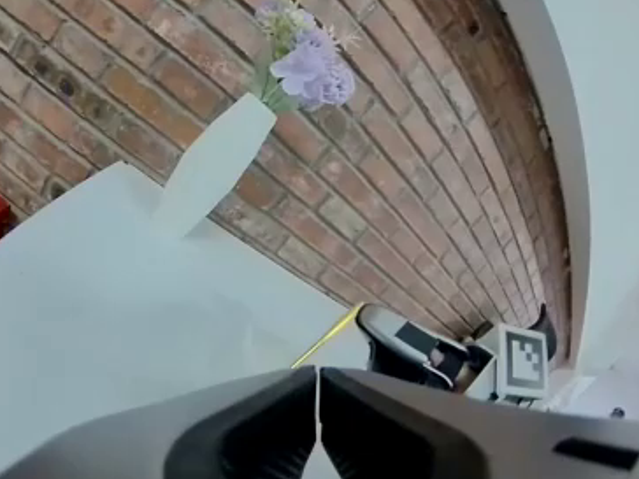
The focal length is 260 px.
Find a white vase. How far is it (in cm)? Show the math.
Position in the image: (218, 157)
Endpoints: (190, 147), (234, 185)
Size in pixels = √((234 - 190)² + (185 - 147)²) = 58 px
Actual size ≈ 7.4 cm
Depth = focal length × actual size / size in pixels = 260 × 7.4 / 58 = 33.2 cm
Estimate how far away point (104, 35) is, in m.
0.287
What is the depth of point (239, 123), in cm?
29.7
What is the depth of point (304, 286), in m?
0.582
